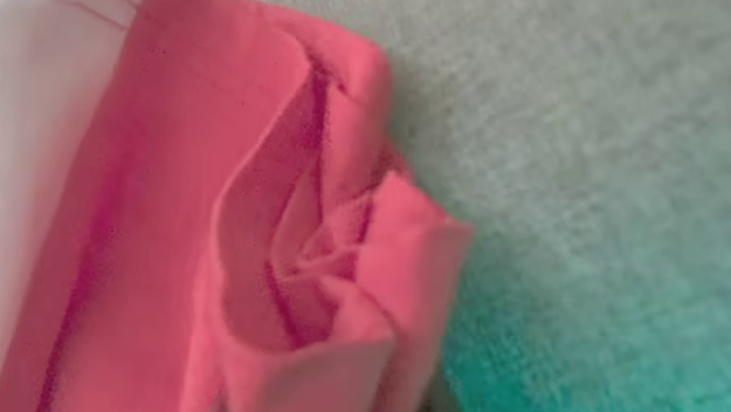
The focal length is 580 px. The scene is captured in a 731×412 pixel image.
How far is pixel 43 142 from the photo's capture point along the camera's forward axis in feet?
0.329

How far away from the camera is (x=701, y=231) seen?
0.079m

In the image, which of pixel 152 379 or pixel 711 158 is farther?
pixel 152 379

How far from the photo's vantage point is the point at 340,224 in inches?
3.57

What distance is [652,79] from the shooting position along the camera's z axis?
0.087m

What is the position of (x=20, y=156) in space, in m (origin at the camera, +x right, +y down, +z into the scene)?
(-0.060, -0.009, 0.097)

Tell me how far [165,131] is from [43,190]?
2.5 cm

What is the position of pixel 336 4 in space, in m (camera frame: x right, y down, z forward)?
(-0.007, -0.044, 0.127)

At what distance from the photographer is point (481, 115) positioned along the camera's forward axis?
100 mm

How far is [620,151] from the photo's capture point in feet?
0.285

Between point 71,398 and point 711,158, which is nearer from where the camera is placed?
point 711,158

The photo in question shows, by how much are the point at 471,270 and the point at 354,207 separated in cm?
2.1

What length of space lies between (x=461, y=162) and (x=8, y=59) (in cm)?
8.0

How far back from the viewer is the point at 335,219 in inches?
3.63

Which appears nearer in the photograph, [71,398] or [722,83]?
[722,83]

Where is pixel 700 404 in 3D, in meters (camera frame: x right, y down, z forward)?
(0.042, 0.025, 0.074)

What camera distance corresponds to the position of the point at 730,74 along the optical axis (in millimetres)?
82

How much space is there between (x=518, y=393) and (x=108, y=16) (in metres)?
0.098

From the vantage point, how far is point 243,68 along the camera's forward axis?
0.111 meters

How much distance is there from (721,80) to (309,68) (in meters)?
0.065

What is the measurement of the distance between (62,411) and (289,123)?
0.225 ft
